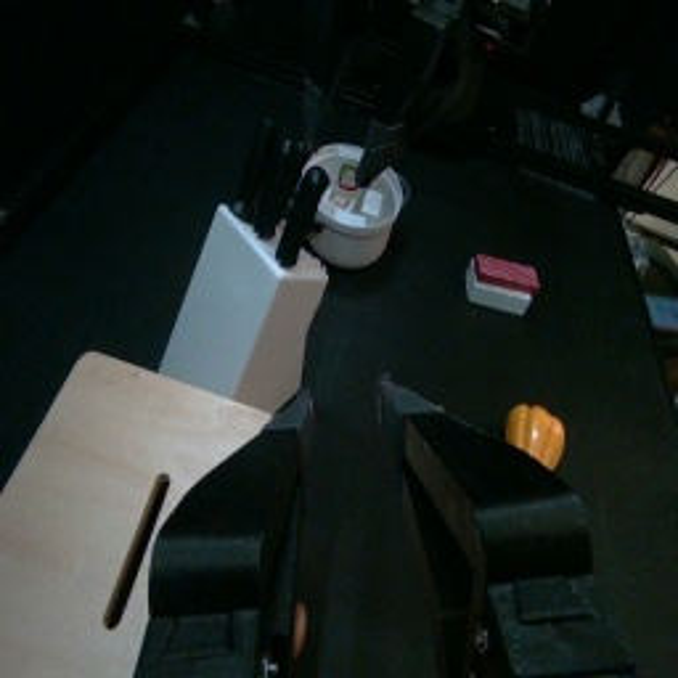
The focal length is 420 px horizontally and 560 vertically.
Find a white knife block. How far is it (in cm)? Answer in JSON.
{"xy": [244, 321], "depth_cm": 28.6}
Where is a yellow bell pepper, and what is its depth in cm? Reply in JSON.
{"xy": [541, 435], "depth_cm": 36.0}
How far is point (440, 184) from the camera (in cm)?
58.4
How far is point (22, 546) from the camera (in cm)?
19.5
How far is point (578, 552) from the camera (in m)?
0.07
